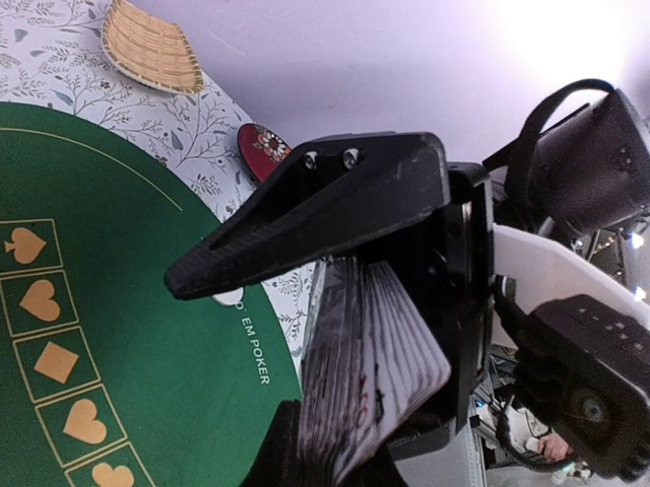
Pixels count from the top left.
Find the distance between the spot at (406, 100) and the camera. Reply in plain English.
From the lens, the spot at (406, 100) is about 23.7 in away.
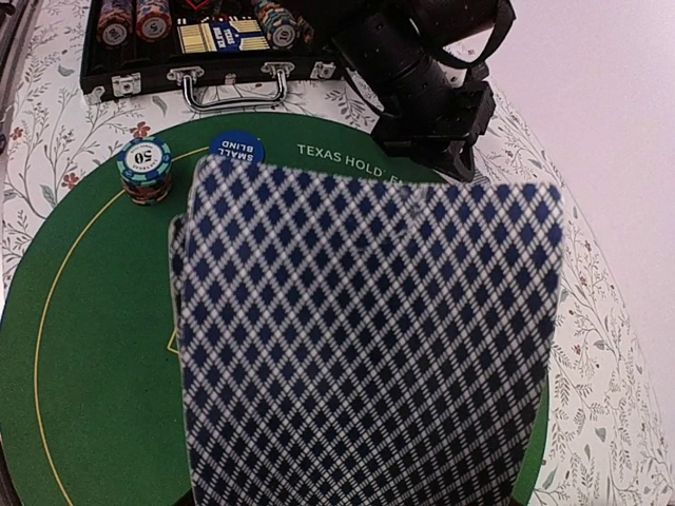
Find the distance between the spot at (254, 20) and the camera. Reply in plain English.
From the lens, the spot at (254, 20) is about 13.5 in away.
